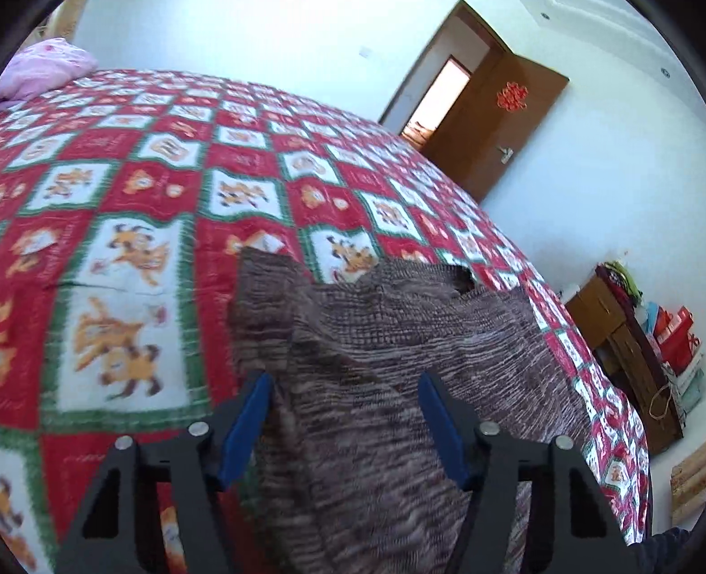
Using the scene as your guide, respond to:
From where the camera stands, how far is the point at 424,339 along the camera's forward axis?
0.619ft

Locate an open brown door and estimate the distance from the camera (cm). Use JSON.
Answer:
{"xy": [487, 116], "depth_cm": 199.0}

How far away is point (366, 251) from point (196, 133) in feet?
0.967

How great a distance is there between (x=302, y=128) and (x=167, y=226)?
1.472ft

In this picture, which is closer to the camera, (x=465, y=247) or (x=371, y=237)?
(x=371, y=237)

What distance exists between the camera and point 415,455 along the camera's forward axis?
0.121 meters

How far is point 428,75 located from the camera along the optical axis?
3112 mm

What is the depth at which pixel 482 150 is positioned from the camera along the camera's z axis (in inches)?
82.50

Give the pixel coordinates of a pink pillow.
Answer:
[50, 62]

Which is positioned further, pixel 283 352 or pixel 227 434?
pixel 283 352

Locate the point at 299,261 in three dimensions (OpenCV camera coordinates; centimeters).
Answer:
(-4.1, -2.0, 21.0)

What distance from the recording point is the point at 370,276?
208mm

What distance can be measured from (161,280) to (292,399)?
109mm

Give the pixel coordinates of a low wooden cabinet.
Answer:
[623, 347]

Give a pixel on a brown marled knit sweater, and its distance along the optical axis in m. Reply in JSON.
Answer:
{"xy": [397, 337], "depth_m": 0.178}

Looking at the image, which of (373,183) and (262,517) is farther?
(373,183)

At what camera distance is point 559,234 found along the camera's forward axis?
1658 millimetres

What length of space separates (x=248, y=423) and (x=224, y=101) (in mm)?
644

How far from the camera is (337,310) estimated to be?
6.68 inches

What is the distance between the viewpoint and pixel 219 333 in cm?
13.8

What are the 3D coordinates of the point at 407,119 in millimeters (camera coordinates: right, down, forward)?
(851, -2607, 3636)
